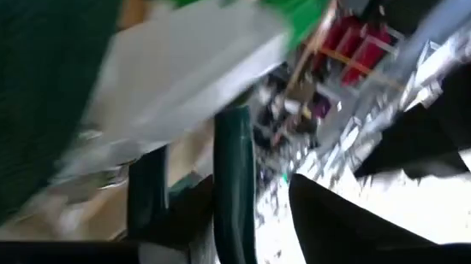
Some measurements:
Prompt: Distance of the green strap at (234, 195) from the gripper fingertips? [cm]
Response: 3 cm

